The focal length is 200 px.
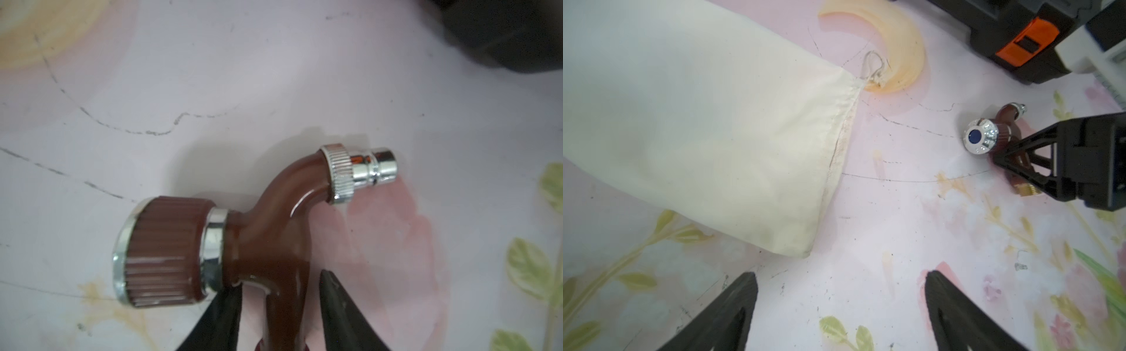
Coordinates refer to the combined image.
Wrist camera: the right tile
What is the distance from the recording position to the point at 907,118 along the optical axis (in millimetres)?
240

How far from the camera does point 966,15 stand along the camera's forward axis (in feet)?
0.84

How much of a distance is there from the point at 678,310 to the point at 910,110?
0.29 meters

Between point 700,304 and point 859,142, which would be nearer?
point 700,304

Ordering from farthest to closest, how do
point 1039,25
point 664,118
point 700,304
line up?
point 1039,25, point 664,118, point 700,304

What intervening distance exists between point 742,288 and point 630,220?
0.15m

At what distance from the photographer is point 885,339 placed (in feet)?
0.58

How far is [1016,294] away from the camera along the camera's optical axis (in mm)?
211

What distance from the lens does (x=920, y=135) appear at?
23.8 cm

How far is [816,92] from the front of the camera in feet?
0.74

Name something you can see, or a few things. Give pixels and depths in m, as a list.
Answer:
- mat (883, 213): 0.205 m
- soil bag (699, 120): 0.192 m

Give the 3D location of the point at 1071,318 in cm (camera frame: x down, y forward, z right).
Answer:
(15.3, 21.7, 25.3)

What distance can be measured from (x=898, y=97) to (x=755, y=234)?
0.21 metres

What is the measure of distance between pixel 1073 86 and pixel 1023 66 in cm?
13.7

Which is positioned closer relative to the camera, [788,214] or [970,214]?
[788,214]

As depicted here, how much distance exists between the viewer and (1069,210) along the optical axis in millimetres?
255

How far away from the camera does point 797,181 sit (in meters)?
0.20

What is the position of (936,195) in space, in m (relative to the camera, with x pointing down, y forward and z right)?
(0.026, 0.222, 0.108)
